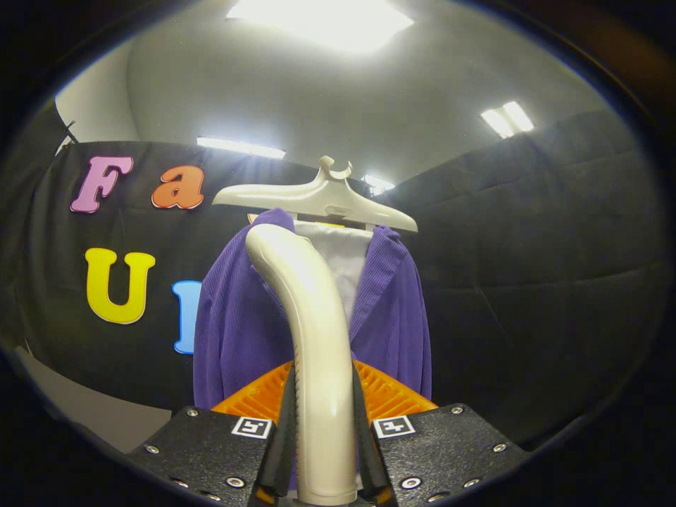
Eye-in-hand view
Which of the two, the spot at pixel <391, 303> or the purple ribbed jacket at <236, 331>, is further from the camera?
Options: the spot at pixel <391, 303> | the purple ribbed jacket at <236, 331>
the spot at pixel <391, 303>

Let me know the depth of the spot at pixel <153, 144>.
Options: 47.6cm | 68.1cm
68.1cm

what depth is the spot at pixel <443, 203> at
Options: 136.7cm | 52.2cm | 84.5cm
84.5cm

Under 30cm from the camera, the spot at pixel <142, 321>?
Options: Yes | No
No

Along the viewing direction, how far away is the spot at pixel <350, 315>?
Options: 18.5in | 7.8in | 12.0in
12.0in

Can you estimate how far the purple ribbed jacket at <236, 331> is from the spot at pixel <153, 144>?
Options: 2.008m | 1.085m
1.085m

